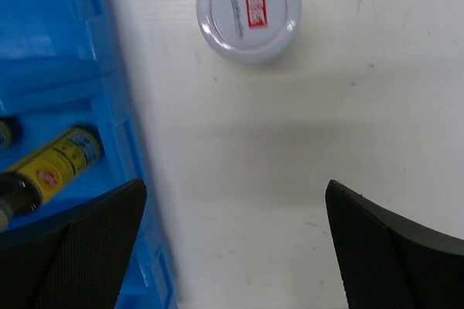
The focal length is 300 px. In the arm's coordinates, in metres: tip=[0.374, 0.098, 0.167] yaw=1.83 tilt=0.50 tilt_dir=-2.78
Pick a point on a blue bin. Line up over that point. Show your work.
Blue bin: at (63, 81)
Going straight down, the gripper lands at: (250, 108)
Offset right in the picture ≈ -0.129 m
Offset up in the picture ≈ 0.037 m
Picture right, in the arm's axes = (cos(yaw), sin(yaw)) = (cos(1.83), sin(1.83)) = (-0.256, 0.967)
Picture up, in the arm's axes = (-sin(yaw), cos(yaw)) = (-0.967, -0.256)
Move = offset right · picture right + offset up · picture up = -0.129 · (-0.256, 0.967) + 0.037 · (-0.967, -0.256) = (-0.003, -0.134) m
Target = tip + move = (0.374, 0.098) + (-0.003, -0.134) = (0.371, -0.036) m
Distance to move = √((-0.003)² + (-0.134)²) = 0.134 m
Lined up before the move (within 0.02 m)? 0.134 ≥ 0.02, so no
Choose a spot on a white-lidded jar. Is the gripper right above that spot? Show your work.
White-lidded jar: at (248, 5)
Going straight down, the gripper lands at: (250, 108)
Offset right in the picture ≈ 0.003 m
Offset up in the picture ≈ 0.085 m
Picture right, in the arm's axes = (cos(yaw), sin(yaw)) = (cos(1.83), sin(1.83)) = (-0.256, 0.967)
Picture up, in the arm's axes = (-sin(yaw), cos(yaw)) = (-0.967, -0.256)
Move = offset right · picture right + offset up · picture up = 0.003 · (-0.256, 0.967) + 0.085 · (-0.967, -0.256) = (-0.083, -0.019) m
Target = tip + move = (0.374, 0.098) + (-0.083, -0.019) = (0.291, 0.079) m
Distance to move = √((-0.083)² + (-0.019)²) = 0.085 m
Lined up (within 0.02 m)? 0.085 ≥ 0.02, so no
